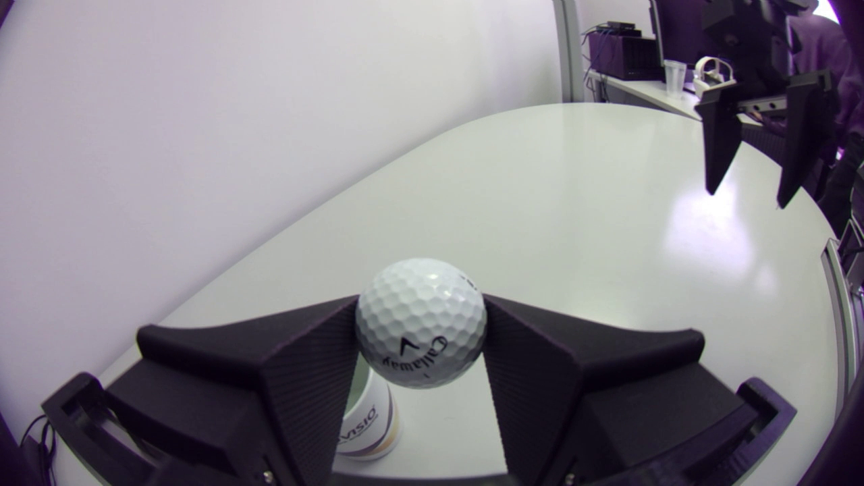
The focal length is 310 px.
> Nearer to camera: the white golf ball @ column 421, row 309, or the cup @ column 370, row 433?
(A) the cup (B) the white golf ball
B
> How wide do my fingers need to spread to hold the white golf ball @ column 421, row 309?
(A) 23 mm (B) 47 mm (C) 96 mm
B
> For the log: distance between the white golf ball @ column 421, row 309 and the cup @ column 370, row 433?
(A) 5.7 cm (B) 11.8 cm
B
